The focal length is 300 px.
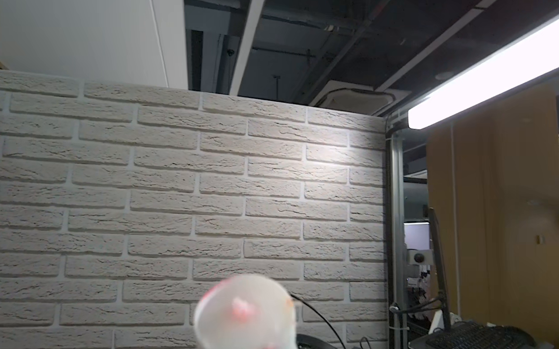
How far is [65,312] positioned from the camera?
0.552 meters

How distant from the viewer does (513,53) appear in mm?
518

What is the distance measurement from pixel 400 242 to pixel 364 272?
113 mm

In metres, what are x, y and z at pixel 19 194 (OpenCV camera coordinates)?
(-0.522, 0.038, 0.562)

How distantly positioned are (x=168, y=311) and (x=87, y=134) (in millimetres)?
390

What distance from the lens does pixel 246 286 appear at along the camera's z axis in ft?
0.232

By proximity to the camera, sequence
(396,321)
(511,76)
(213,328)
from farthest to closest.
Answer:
(396,321) > (511,76) > (213,328)

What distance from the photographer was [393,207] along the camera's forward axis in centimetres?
77.0

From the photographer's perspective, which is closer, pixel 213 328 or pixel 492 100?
pixel 213 328

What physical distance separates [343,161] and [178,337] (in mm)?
532

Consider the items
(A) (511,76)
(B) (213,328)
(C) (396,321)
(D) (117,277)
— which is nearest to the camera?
(B) (213,328)

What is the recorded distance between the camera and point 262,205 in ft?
2.274

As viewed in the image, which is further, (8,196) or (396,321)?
(396,321)

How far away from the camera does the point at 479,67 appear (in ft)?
1.855

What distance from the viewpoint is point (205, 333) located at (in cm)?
6.3

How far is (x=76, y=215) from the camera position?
1.915 feet

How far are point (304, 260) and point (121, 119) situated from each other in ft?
1.665

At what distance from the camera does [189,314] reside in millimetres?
614

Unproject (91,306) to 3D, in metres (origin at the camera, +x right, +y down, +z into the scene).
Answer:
(-0.380, 0.249, 0.566)

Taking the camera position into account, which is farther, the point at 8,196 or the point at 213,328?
the point at 8,196

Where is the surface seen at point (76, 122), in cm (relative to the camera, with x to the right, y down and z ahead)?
(-43.2, -10.2, 61.1)

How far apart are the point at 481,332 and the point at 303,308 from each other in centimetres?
46.3

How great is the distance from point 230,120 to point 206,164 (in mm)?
111
